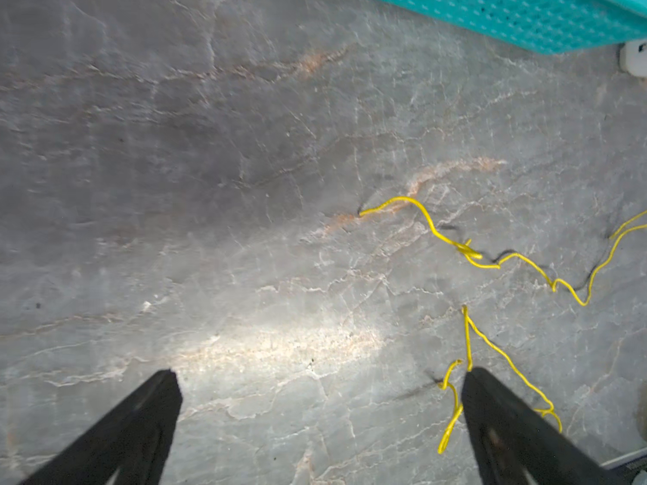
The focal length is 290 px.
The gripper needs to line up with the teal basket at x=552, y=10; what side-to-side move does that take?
right: 14.7 centimetres
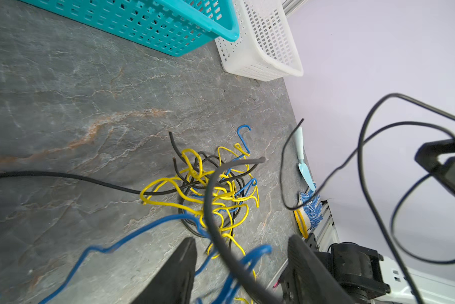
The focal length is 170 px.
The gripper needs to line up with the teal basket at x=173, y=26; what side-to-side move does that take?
left: 7.8 centimetres
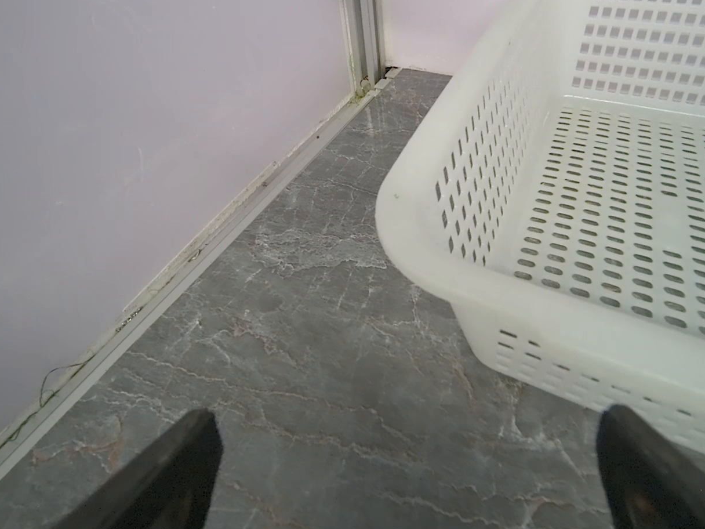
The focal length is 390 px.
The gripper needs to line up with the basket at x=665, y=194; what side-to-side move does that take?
right: 18.8 centimetres
